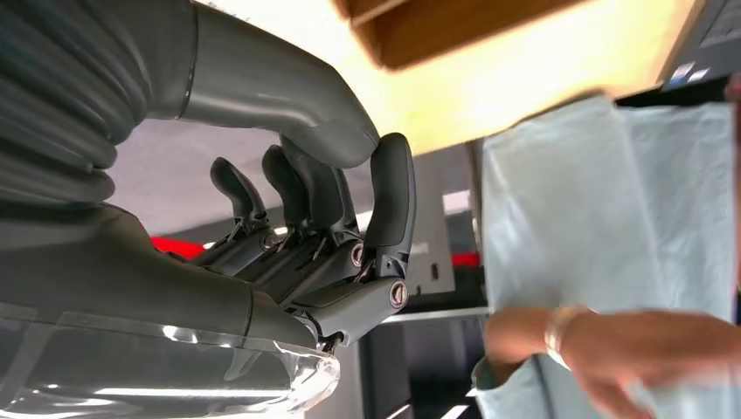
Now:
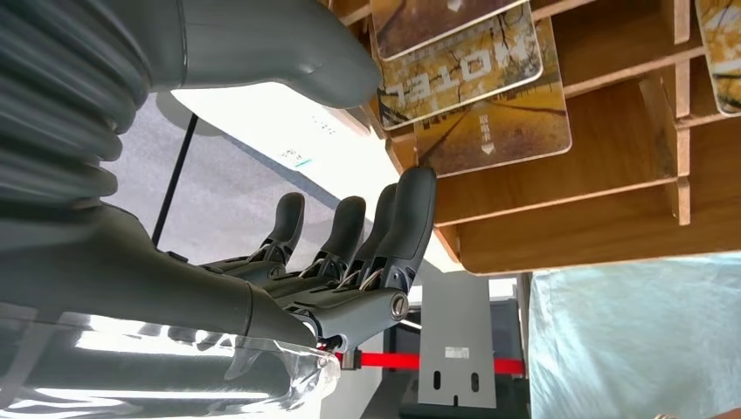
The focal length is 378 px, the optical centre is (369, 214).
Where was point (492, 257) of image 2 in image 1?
[408, 53]
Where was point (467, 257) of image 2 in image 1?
[387, 58]
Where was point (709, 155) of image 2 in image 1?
out of view
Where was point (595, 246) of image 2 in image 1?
[493, 20]
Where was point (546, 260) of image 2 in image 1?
[453, 43]
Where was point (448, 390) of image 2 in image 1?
[411, 282]
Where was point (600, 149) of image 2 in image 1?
out of view
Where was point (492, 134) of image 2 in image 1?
out of view
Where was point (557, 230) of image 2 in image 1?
[461, 16]
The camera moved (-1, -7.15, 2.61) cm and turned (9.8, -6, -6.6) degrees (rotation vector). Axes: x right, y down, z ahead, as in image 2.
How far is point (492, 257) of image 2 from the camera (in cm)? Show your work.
Same point in image 1: (408, 53)
Lens distortion: small
Corrected for the turn = (408, 53) rotated by (-9.8, 6, 6.6) degrees = (459, 130)
Shift in y = 130 - 257 = -127 px
Pixels from centre = 130 - 214 = -84 px
Depth = (focal length * move down - pixels from centre * move ahead) / shift = (378 * (-7.15) - (-84) * 2.61) / (-127) = (-2702.7 - (-219.24)) / (-127) = -2483.46 / (-127) = 19.6 cm
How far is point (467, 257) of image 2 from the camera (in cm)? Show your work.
Same point in image 1: (387, 58)
Lens distortion: small
Corrected for the turn = (387, 58) rotated by (-9.8, 6, 6.6) degrees = (439, 133)
Shift in y = 133 - 257 = -124 px
Pixels from centre = 133 - 214 = -81 px
Depth = (focal length * move down - pixels from centre * move ahead) / shift = (378 * (-7.15) - (-81) * 2.61) / (-124) = (-2702.7 - (-211.41)) / (-124) = -2491.29 / (-124) = 20.1 cm
